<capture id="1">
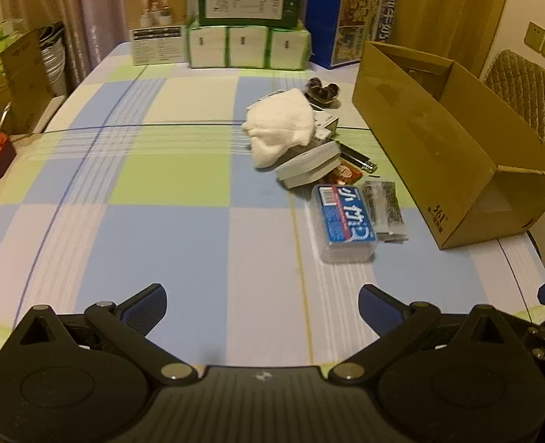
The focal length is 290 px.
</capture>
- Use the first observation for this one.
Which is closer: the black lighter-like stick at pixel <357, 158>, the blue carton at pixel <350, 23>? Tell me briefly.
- That's the black lighter-like stick.
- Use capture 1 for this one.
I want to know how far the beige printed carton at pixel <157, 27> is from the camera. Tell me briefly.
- 494 millimetres.
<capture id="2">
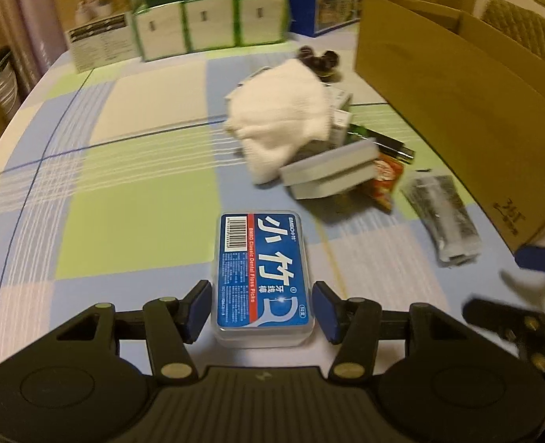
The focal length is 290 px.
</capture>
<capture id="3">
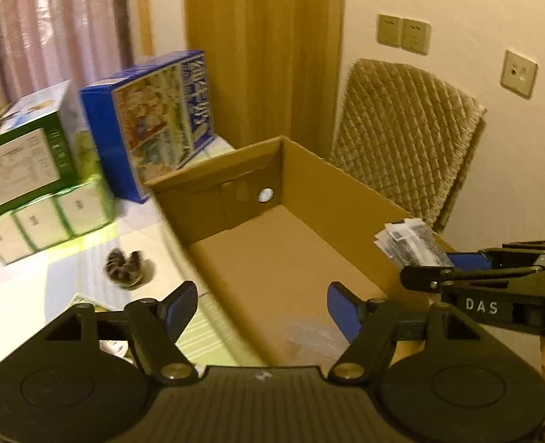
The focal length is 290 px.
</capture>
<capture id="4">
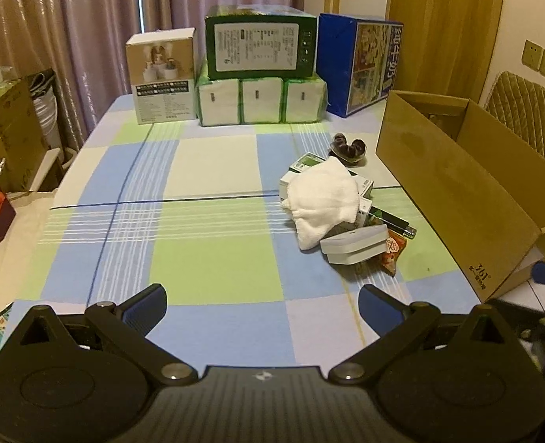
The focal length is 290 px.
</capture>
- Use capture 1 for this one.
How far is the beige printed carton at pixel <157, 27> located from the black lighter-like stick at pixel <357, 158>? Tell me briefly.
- 496 millimetres
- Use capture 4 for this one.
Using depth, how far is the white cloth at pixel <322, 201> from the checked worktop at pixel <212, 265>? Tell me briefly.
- Approximately 147 millimetres.
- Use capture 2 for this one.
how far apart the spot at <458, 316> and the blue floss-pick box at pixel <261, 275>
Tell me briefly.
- Roughly 152 millimetres in a straight line.
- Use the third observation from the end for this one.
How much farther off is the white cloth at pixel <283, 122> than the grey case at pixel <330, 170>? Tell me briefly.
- By about 32 millimetres.
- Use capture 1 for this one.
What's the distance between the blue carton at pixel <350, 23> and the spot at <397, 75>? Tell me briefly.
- Roughly 305 millimetres in a straight line.
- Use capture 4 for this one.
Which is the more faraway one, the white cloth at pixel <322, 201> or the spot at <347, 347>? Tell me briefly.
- The white cloth at pixel <322, 201> is farther.
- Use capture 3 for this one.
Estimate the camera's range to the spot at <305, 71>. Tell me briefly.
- Around 807 millimetres.
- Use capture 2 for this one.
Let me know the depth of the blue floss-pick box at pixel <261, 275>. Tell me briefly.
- The camera is 150 millimetres from the blue floss-pick box at pixel <261, 275>.
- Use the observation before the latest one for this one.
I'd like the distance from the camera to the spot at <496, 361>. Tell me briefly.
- 53 millimetres from the camera.
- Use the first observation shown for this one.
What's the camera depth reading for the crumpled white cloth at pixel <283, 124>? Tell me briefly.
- Looks like 350 millimetres.
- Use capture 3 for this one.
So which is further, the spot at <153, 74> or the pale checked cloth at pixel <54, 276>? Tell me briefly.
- It would be the spot at <153, 74>.
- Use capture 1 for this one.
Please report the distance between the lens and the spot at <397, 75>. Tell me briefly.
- I'd estimate 352 millimetres.
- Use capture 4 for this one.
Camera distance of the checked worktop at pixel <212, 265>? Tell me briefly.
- 334 millimetres or so.
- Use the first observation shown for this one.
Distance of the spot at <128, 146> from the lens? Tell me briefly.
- About 386 millimetres from the camera.
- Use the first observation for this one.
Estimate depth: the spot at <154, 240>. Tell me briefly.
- Somewhere near 291 millimetres.
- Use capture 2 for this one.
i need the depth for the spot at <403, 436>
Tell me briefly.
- The spot at <403, 436> sits about 40 millimetres away.
